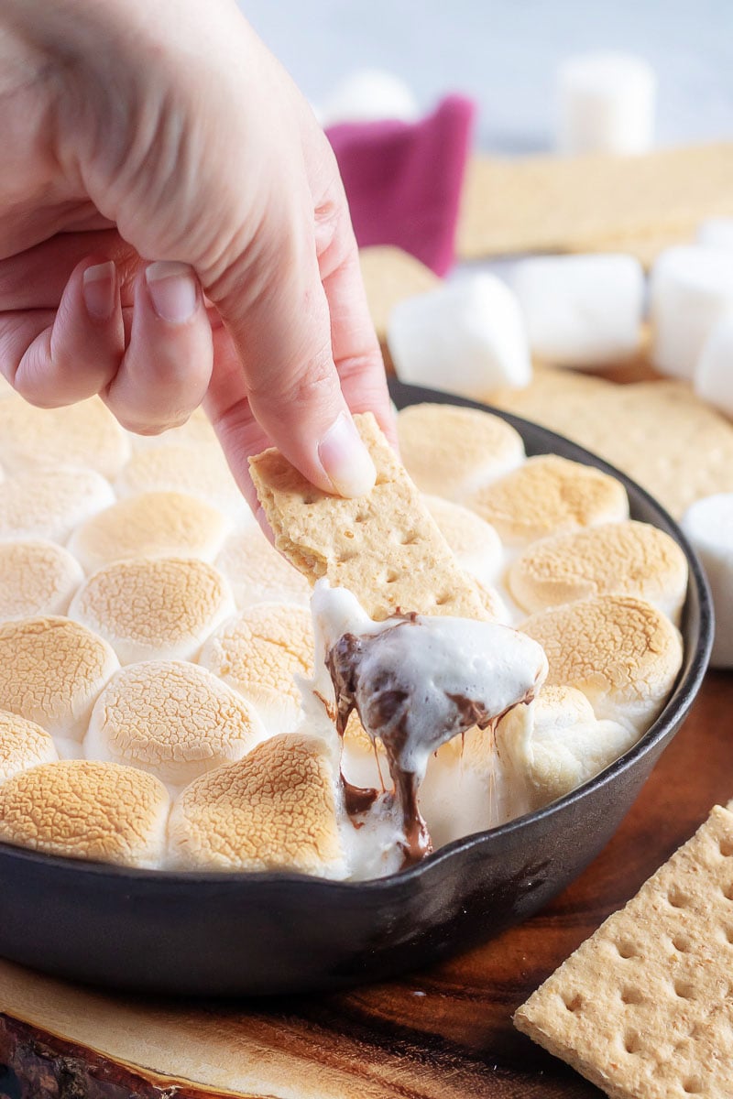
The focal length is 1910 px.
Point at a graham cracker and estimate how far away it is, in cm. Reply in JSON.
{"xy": [366, 535], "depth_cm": 33.7}
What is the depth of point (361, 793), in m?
0.321
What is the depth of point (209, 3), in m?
0.296
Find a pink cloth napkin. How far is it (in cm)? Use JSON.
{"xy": [408, 179], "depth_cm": 62.0}
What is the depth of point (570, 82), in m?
0.723
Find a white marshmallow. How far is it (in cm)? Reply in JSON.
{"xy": [461, 337], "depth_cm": 49.1}
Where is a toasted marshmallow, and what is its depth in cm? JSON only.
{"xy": [601, 568], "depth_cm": 38.1}
